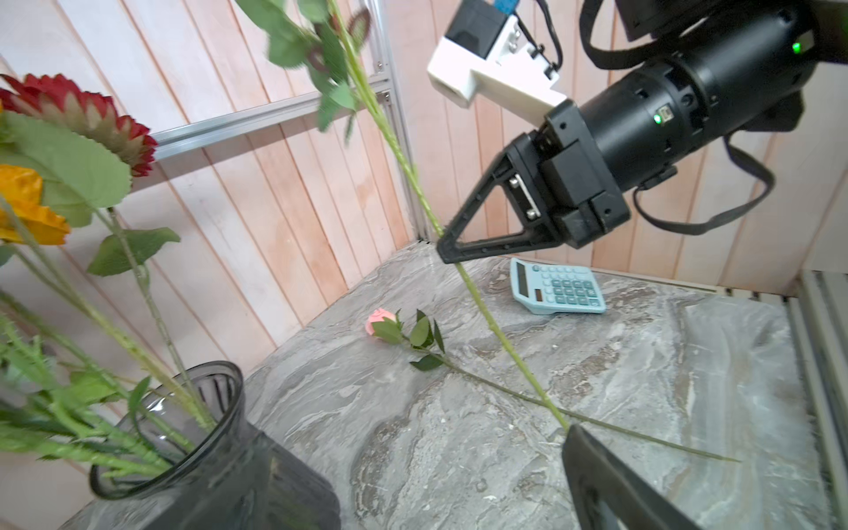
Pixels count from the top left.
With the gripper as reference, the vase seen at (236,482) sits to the left.
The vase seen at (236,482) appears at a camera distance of 7.6 centimetres.
